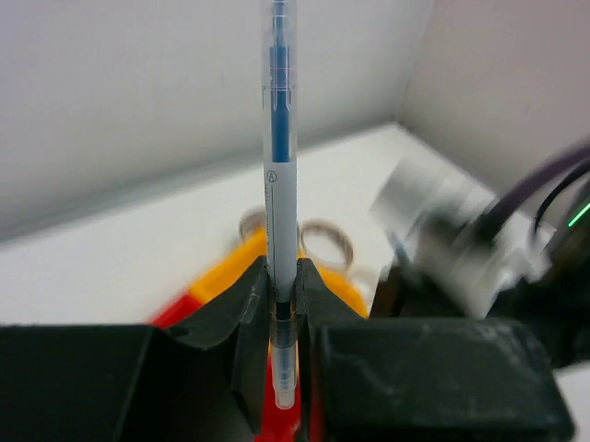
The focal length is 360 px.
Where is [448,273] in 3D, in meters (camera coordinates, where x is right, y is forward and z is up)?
(0.076, 0.180, -0.024)

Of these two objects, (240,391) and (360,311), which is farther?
(360,311)

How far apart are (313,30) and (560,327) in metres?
0.596

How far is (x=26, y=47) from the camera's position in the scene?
39.8cm

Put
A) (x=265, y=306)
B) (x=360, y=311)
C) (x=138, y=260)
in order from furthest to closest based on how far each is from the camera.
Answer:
(x=138, y=260) → (x=360, y=311) → (x=265, y=306)

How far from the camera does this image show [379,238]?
0.569 meters

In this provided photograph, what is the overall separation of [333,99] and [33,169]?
552 mm

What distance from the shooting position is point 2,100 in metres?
0.414

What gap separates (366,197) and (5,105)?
0.520 meters

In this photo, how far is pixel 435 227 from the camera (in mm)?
171

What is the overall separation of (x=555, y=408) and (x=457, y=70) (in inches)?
34.72

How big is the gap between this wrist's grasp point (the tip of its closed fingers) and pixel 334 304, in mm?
58

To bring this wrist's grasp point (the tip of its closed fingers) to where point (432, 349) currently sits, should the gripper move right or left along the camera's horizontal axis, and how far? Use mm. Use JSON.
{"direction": "right", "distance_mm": 18}

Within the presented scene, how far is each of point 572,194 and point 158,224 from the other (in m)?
0.748

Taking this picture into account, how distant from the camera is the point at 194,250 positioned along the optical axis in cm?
49.4

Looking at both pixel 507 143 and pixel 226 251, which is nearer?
pixel 226 251

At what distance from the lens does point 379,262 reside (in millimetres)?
535

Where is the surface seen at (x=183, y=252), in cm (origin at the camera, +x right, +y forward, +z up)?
(-15.4, 48.8, -3.7)

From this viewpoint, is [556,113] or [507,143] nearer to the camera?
[556,113]

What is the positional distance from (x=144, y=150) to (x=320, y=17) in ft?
1.225

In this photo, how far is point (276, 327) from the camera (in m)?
0.127

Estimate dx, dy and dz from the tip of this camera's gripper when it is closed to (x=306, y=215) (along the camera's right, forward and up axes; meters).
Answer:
(0.020, 0.429, 0.033)

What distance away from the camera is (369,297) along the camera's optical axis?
1.598 feet

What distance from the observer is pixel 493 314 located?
20.3cm

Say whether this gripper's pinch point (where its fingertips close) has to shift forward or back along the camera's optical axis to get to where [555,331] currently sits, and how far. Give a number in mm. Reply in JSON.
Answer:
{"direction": "forward", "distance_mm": 45}

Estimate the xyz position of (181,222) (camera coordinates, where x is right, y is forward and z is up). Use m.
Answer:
(-0.169, 0.524, 0.004)

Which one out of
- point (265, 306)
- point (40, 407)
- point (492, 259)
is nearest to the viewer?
point (40, 407)
